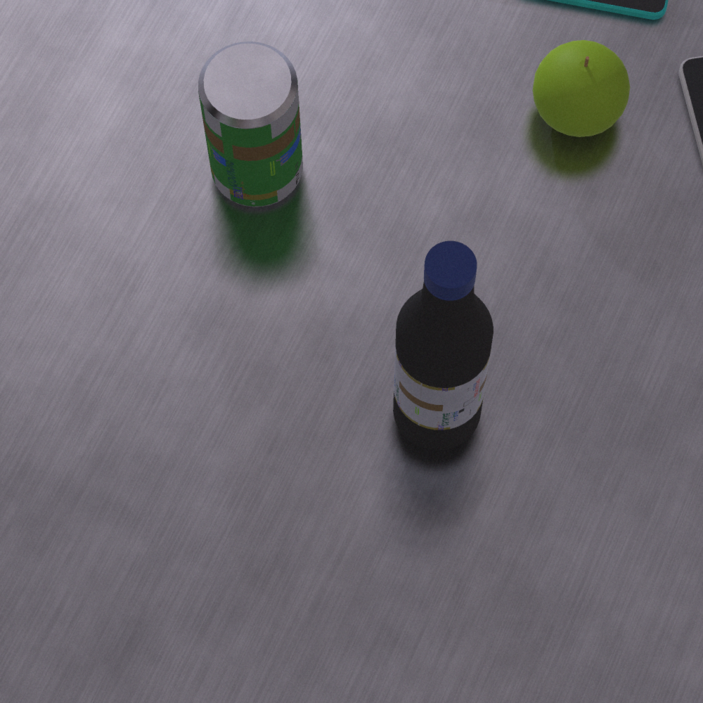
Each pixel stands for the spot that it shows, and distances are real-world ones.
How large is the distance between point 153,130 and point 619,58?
33.8 centimetres

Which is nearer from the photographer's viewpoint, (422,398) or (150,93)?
(422,398)

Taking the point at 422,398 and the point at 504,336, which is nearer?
the point at 422,398

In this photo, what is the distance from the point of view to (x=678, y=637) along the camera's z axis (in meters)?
1.240

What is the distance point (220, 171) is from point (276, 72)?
0.096 meters

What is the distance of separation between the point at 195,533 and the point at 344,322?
0.596 feet

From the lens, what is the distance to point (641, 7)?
4.640 ft

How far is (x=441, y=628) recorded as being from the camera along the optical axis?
124.4 cm

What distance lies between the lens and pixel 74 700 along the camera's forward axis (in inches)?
48.32

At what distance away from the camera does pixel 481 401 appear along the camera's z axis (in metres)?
1.259

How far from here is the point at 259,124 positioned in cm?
125.3

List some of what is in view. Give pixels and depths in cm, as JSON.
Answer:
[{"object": "bottle", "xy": [442, 352], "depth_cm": 114.9}]

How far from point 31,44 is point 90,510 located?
1.202ft

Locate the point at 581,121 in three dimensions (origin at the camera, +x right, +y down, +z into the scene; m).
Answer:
(0.161, -0.161, 1.339)

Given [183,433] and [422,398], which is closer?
[422,398]

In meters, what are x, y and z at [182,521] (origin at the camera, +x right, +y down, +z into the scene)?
(-0.113, 0.113, 1.273)

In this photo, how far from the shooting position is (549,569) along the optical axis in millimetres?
1258

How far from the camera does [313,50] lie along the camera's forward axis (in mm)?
1412
